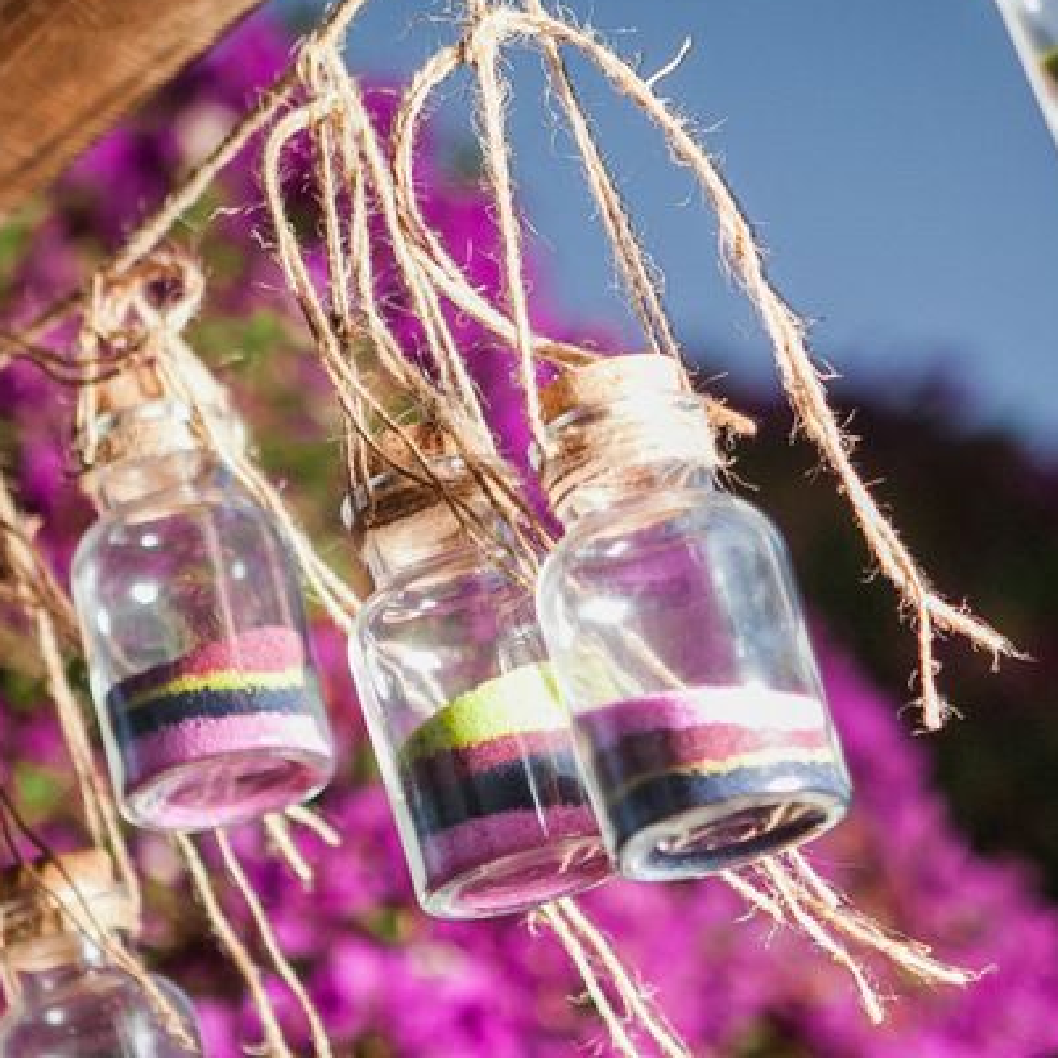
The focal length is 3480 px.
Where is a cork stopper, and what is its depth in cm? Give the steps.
Location: (621, 423)
Endpoints: (547, 447), (703, 399)
Apparent span = √((703 - 547)² + (447 - 399)²) = 163 px
Real span ≈ 2.2 cm
Depth = focal length · real span / apparent span = 3480 · 2.2 / 163 = 47.0 cm
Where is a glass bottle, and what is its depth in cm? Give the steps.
Location: (676, 637)
Endpoints: (602, 362), (740, 864)
Apparent span = √((740 - 602)² + (864 - 362)²) = 521 px
Real span ≈ 6.9 cm
Depth = focal length · real span / apparent span = 3480 · 6.9 / 521 = 46.1 cm
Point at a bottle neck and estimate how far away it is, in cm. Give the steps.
Location: (634, 486)
Endpoints: (555, 507), (713, 465)
Apparent span = √((713 - 555)² + (507 - 465)²) = 163 px
Real span ≈ 2.2 cm
Depth = focal length · real span / apparent span = 3480 · 2.2 / 163 = 47.0 cm
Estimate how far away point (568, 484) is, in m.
0.463
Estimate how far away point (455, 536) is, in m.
0.494
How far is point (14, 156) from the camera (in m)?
0.588
